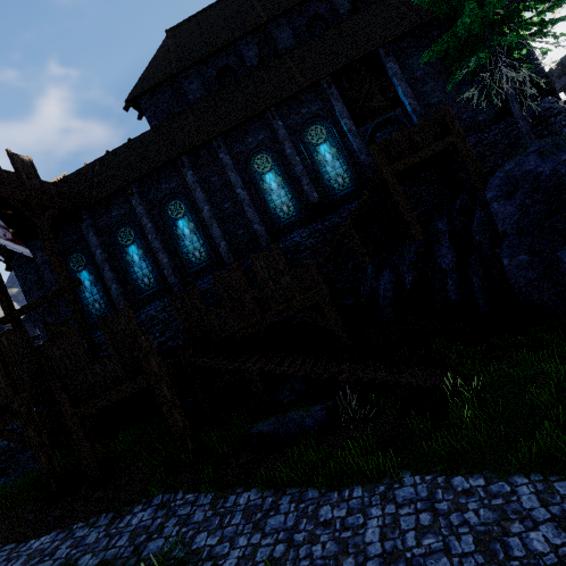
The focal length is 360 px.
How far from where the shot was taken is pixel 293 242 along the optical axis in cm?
1698

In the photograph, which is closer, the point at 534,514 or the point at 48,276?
the point at 534,514

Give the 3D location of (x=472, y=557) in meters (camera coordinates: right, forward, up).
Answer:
(2.93, 5.65, -4.18)

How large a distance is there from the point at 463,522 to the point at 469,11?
1476 cm

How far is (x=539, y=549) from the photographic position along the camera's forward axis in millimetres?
5362

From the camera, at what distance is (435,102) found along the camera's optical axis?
52.2 ft

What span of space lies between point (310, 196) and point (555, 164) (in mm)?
9649

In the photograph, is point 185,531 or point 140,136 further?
point 140,136

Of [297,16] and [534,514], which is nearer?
[534,514]

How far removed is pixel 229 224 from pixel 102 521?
12.2m

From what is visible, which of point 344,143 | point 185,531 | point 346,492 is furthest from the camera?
point 344,143

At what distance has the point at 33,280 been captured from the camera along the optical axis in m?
20.5

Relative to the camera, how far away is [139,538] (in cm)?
920

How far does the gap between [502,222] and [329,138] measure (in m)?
8.85

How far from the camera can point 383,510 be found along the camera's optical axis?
731 centimetres

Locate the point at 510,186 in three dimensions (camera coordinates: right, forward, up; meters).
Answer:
(7.92, 11.74, 3.37)

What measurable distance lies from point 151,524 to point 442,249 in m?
13.1

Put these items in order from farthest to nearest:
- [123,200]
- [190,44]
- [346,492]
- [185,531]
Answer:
1. [190,44]
2. [123,200]
3. [185,531]
4. [346,492]

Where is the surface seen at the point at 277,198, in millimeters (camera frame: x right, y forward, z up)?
(-186, 17726, 4252)

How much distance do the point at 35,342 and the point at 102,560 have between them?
44.4 metres

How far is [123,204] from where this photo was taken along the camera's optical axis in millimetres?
19293

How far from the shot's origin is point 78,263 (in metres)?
20.0

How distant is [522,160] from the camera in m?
11.3
